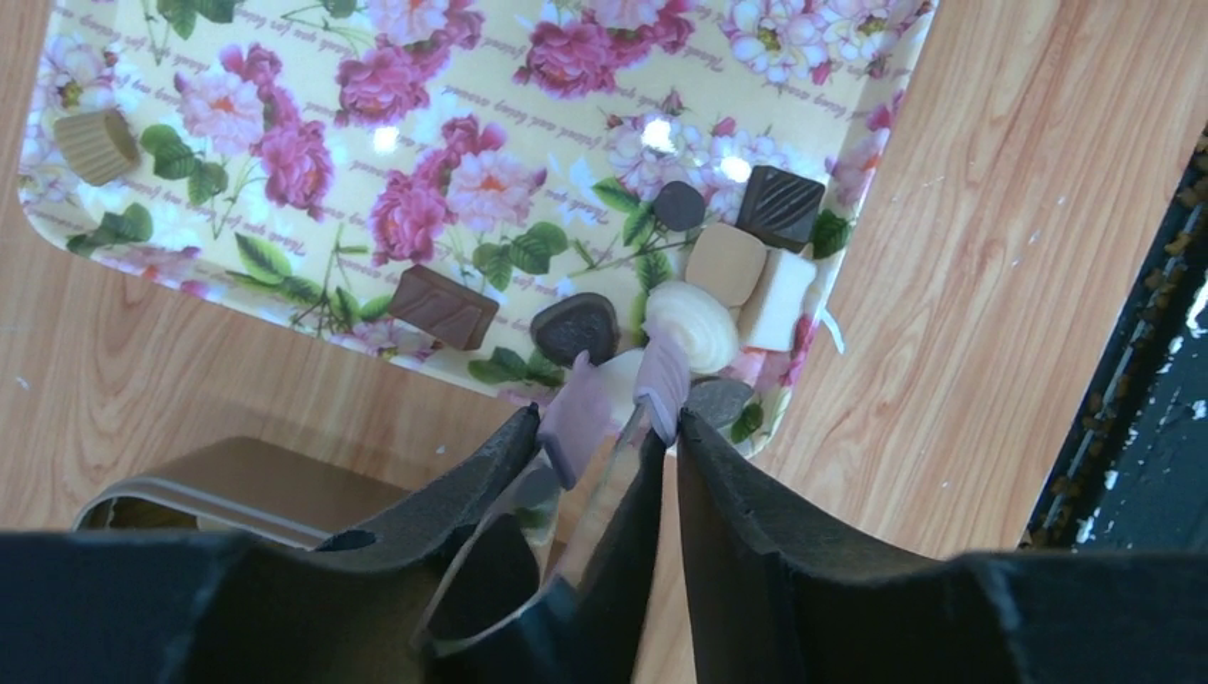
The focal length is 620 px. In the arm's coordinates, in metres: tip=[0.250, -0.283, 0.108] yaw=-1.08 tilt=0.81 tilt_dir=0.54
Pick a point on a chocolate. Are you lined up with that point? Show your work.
Chocolate: at (693, 325)
Spot straight below the gripper: (623, 373)
Gap right in the picture ≈ 0.026 m
Gap up in the picture ≈ 0.020 m
Picture right, in the arm's axes = (cos(yaw), sin(yaw)) = (cos(-1.08), sin(-1.08)) = (0.471, -0.882)
Picture up, in the arm's axes = (-sin(yaw), cos(yaw)) = (0.882, 0.471)
Move = gap right × picture right + gap up × picture up = 0.026 × (0.471, -0.882) + 0.020 × (0.882, 0.471) = (0.030, -0.014) m
Target = tip + move = (0.250, -0.283) + (0.030, -0.014) = (0.280, -0.297) m
Length of the move = √(0.030² + (-0.014)²) = 0.033 m
Lined up (within 0.02 m)? 0.033 ≥ 0.02, so no
